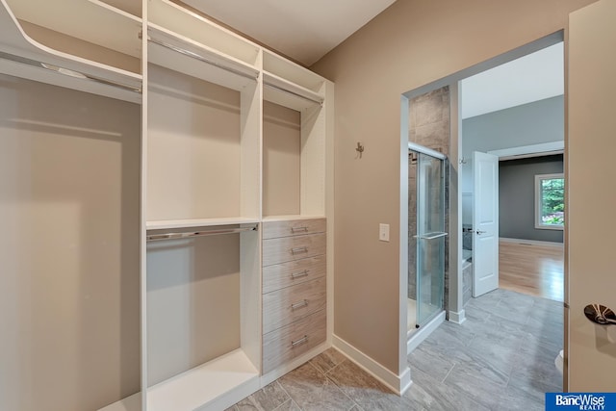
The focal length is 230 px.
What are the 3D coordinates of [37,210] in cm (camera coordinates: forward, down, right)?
(121, 3, -145)

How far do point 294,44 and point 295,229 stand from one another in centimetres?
170

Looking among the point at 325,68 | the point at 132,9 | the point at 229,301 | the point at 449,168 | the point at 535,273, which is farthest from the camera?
the point at 535,273

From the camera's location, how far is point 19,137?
1168 millimetres

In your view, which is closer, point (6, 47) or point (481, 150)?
point (6, 47)

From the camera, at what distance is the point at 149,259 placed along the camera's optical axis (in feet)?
4.94

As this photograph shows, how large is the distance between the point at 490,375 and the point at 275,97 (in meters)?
2.88

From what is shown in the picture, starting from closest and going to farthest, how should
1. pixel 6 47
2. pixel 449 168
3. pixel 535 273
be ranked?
pixel 6 47, pixel 449 168, pixel 535 273

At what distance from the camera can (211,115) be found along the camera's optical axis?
1751mm

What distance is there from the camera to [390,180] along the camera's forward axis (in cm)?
170

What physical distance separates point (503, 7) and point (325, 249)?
6.24ft

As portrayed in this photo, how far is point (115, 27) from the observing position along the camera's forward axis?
1.22 m

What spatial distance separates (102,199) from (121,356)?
3.28 ft

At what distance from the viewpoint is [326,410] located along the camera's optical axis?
149 centimetres

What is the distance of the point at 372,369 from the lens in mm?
1827

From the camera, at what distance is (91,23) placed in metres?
1.20

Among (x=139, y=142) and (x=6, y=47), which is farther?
(x=139, y=142)

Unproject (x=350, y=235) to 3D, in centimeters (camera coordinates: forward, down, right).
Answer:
(201, 27, 38)

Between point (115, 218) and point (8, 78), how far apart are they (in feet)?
2.72

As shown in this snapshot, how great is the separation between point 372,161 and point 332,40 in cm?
119

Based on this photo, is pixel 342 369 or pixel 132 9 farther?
pixel 342 369

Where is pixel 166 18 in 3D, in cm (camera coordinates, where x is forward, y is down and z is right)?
(137, -113, -85)

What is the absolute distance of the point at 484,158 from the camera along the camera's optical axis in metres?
3.59
